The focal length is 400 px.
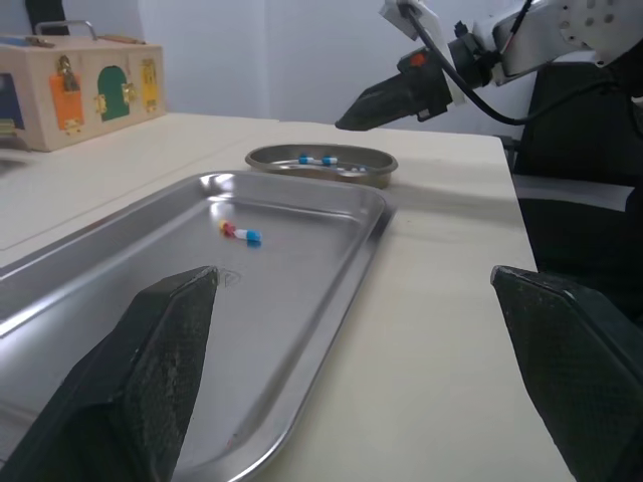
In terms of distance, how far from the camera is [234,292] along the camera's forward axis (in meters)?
0.26

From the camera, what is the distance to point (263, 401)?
18.2 centimetres

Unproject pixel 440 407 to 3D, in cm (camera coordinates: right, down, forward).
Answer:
(5.4, 7.7, 18.2)

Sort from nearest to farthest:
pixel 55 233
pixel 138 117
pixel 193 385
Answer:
pixel 193 385, pixel 55 233, pixel 138 117

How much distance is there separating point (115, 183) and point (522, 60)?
432mm

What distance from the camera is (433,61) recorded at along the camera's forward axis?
1.111 feet

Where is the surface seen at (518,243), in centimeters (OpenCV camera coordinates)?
(16.4, 0.3, 33.0)

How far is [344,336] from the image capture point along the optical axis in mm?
223

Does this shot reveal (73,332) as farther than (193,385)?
Yes

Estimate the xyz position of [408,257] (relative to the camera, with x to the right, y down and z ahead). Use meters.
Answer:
(0.066, 0.014, 0.305)

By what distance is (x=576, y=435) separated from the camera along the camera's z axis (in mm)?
70

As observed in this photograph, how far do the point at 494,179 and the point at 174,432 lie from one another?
1.570 feet

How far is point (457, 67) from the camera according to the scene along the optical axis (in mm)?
344

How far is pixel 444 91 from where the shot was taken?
13.64 inches

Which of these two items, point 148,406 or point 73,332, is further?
point 73,332

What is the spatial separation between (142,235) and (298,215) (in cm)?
13.6

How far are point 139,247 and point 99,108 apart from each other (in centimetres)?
43.2

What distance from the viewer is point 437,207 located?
0.39 metres

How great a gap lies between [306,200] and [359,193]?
0.170 feet

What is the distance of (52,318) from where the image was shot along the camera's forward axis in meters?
0.23

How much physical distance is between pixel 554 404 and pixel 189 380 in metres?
0.07

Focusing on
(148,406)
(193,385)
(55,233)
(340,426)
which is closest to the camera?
(148,406)
